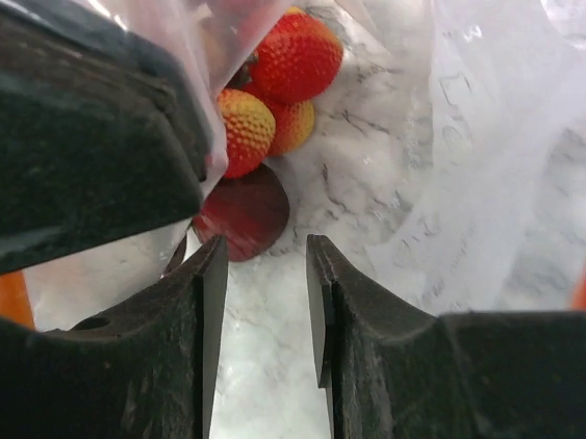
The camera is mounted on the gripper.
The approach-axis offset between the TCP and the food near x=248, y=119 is 5.1 cm.
